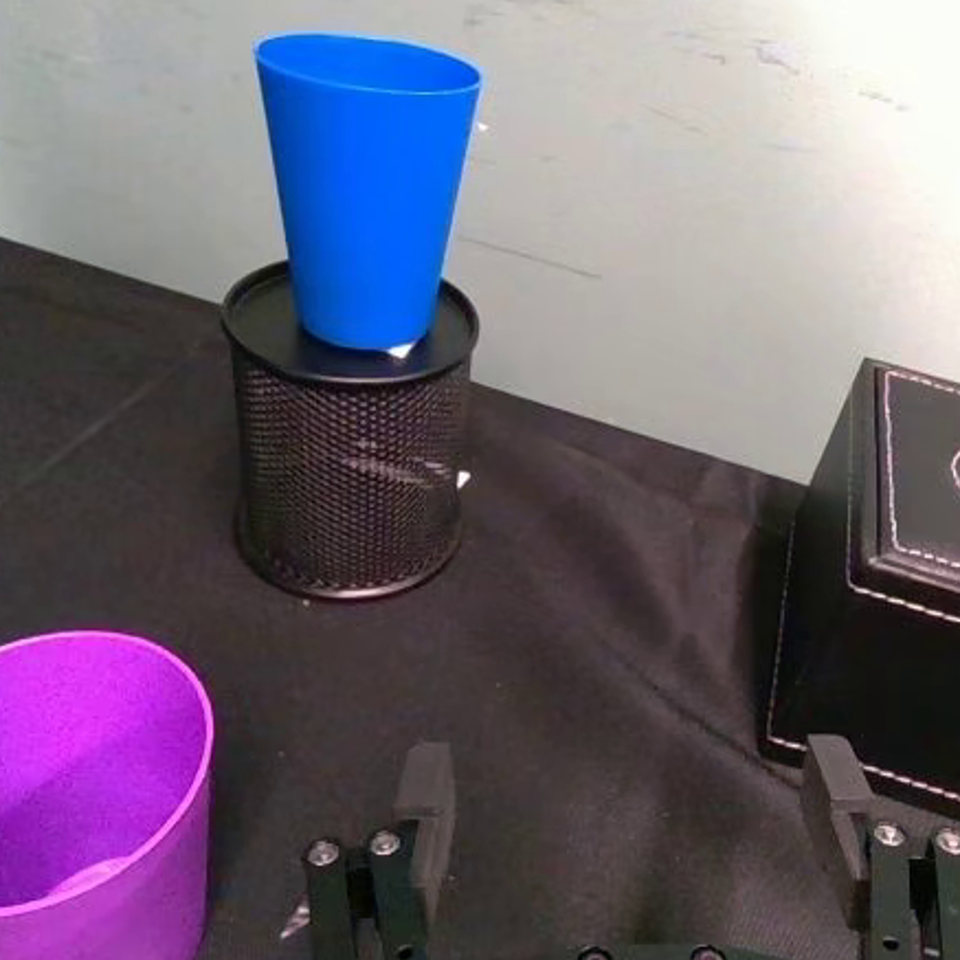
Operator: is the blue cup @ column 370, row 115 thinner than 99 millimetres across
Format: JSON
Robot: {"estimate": true}
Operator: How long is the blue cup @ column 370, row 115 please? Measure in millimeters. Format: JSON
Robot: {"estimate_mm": 94}
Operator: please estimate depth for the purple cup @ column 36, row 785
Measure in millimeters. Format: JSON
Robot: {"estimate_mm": 205}
